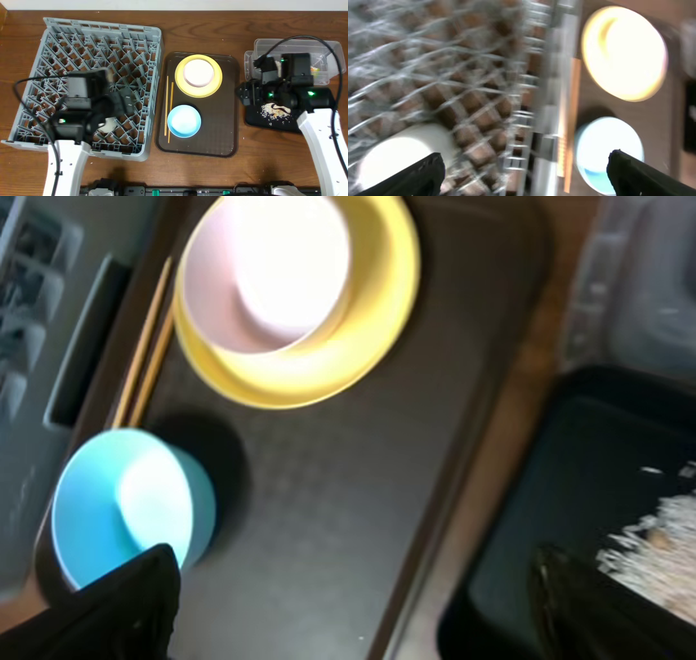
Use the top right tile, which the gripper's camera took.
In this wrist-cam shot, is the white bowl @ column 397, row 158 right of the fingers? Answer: No
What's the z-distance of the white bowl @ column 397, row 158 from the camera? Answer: 6.2 inches
